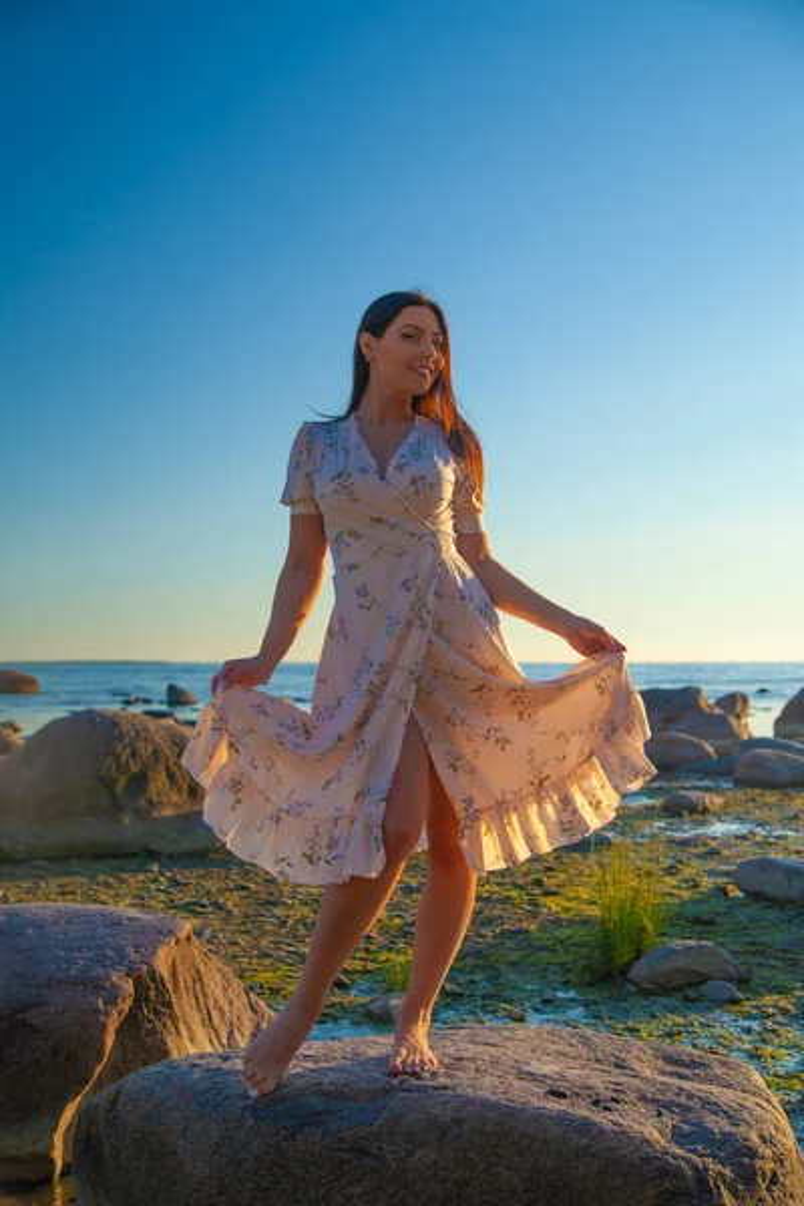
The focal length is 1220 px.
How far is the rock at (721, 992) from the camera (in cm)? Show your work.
Edge pixels: (700, 989), (742, 996)
Real size ≈ 18.9 cm
Apparent size = √((742 - 700)² + (996 - 989)²) = 43 px
Distance from the camera = focal length × real size / apparent size = 1220 × 18.9 / 43 = 536.2 cm
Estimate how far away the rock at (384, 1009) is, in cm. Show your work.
Edge pixels: (365, 1009), (400, 1009)
Real size ≈ 14.3 cm
Apparent size = 400 - 365 = 35 px
Distance from the camera = focal length × real size / apparent size = 1220 × 14.3 / 35 = 498.5 cm
